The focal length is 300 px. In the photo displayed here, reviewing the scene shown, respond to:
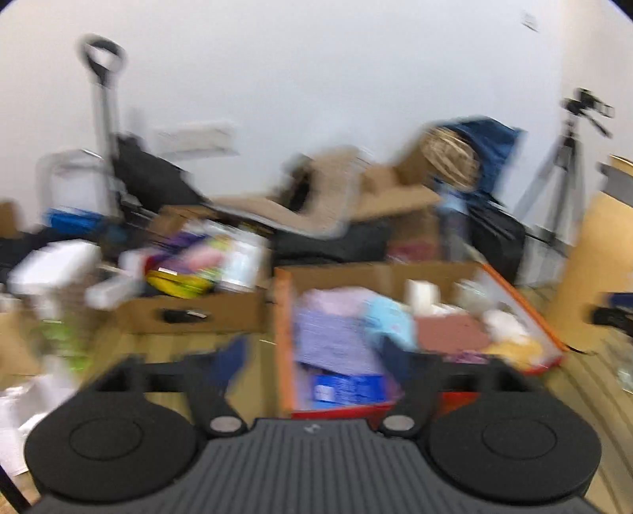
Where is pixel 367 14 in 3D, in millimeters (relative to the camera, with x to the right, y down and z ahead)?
(169, -793, 668)

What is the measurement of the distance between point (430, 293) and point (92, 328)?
49.3cm

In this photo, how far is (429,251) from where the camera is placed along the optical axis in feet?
1.996

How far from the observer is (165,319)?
362 mm

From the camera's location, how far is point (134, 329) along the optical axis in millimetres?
365

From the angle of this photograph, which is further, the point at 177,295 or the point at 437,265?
the point at 437,265

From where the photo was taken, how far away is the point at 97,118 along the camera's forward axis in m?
0.683

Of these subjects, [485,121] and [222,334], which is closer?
[222,334]

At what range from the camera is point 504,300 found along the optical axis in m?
0.373

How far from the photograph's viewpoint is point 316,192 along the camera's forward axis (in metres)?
0.611

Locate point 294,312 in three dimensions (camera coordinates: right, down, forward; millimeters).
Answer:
(-24, 59, 370)

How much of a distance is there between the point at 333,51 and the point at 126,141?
64.6 centimetres

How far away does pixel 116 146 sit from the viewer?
1.888 ft

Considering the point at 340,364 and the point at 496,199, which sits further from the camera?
the point at 496,199

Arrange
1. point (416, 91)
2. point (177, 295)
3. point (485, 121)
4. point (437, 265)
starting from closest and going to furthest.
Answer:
point (177, 295) < point (437, 265) < point (485, 121) < point (416, 91)

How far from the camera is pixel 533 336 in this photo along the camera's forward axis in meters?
0.307

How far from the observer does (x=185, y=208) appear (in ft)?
1.978

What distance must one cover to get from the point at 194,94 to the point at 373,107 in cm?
56.0

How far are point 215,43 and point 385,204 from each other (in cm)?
70.6

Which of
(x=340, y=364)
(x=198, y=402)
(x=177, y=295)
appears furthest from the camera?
(x=177, y=295)

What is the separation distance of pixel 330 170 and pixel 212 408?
627 millimetres

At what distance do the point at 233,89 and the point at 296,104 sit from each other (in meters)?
0.200

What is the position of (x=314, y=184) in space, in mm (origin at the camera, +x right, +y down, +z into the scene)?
(2, -180, 641)
